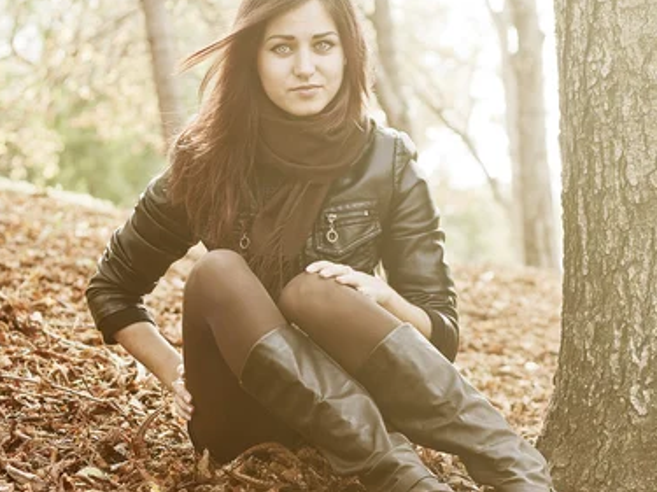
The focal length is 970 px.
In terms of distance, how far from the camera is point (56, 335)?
401 cm

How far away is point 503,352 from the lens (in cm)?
562

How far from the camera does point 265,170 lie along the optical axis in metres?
3.08

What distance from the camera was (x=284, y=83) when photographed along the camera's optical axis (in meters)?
3.02

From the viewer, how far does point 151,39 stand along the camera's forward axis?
8448 mm

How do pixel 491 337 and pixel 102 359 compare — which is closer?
pixel 102 359

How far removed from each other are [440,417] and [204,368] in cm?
71

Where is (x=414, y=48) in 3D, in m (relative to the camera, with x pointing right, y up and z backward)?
(1.76, 4.05, -19.77)

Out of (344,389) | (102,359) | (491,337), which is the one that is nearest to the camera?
(344,389)

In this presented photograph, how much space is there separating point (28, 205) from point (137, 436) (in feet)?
16.9

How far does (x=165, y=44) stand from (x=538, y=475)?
651 cm

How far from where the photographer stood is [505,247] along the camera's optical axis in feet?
121

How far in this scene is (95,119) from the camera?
14277mm

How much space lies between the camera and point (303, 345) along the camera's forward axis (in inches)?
107

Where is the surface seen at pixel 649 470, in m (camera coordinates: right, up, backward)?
(0.97, -0.68, -2.92)

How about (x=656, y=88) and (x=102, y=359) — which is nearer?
(x=656, y=88)

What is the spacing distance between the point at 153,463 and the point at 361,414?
2.41 feet

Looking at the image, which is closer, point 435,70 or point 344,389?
point 344,389

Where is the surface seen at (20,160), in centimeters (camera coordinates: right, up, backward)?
(-421, 117, -1333)

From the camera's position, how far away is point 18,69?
531 inches

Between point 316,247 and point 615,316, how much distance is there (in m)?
0.94

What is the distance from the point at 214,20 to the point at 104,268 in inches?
321

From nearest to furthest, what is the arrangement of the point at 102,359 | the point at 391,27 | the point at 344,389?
the point at 344,389
the point at 102,359
the point at 391,27
